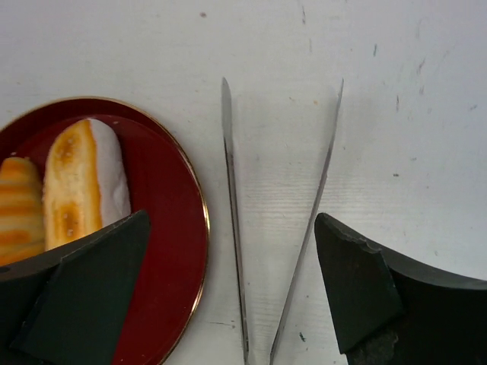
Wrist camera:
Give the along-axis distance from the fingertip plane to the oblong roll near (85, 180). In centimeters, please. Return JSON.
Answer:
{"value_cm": 9.3}
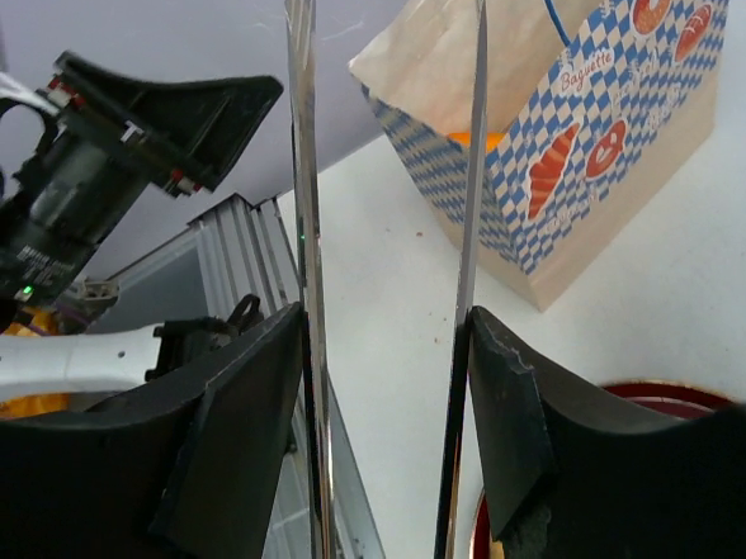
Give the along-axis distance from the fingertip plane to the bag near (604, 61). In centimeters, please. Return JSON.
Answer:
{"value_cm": 23.3}
